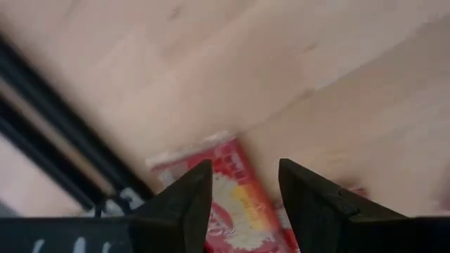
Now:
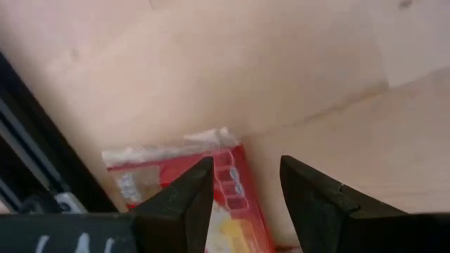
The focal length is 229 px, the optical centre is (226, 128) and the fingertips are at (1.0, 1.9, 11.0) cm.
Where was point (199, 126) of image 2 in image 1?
[208, 130]
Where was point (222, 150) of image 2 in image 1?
[225, 144]
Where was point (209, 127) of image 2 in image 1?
[214, 130]
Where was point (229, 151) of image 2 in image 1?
[229, 143]
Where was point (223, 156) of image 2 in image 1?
[227, 146]
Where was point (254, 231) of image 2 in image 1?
[254, 191]
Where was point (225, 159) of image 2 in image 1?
[228, 148]
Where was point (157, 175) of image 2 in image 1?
[186, 167]
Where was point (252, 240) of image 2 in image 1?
[254, 198]
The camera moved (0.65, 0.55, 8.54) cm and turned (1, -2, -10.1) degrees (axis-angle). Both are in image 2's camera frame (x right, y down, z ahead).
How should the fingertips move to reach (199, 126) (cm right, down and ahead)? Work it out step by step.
In image 1: (208, 130)
Lens distortion: small
With the camera's turn undone = (208, 130) rotated by (-1, 2, 10.1) degrees = (216, 131)
Disparity in x = 216 - 199 = 17 px
Pixels from centre = 216 - 226 = -10 px
Depth = (focal length * move right - pixels from centre * move ahead) / disparity = (229 * 0.65 - (-10) * 8.54) / 17 = (148.85 - (-85.4)) / 17 = 234.25 / 17 = 13.8 cm
Right of the camera = (x - centre x) * depth / focal length = (199 - 226) * 13.8 / 229 = -1.6 cm
Down from the camera = (y - centre y) * depth / focal length = (126 - 128) * 13.8 / 229 = -0.1 cm
From the fingertips = (right, down, depth) - fingertips = (-1.6, -0.1, 13.8) - (1.0, 1.9, 11.0) = (-2.6, -2.0, 2.8) cm
Is that point where the fingertips would close? no
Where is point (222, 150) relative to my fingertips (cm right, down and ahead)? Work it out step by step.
In image 1: (225, 144)
Lens distortion: small
With the camera's turn undone = (225, 144) rotated by (-1, 2, 10.1) degrees = (230, 148)
Disparity in x = 230 - 222 = 8 px, too small to triangulate
Depth by eye ≈ 14.1 cm
Right of the camera = (x - centre x) * depth / focal length = (222 - 226) * 14.1 / 229 = -0.2 cm
Down from the camera = (y - centre y) * depth / focal length = (150 - 128) * 14.1 / 229 = 1.4 cm
From the fingertips = (right, down, depth) - fingertips = (-0.2, 1.4, 14.1) - (1.0, 1.9, 11.0) = (-1.2, -0.5, 3.1) cm
Is that point where the fingertips would close? no
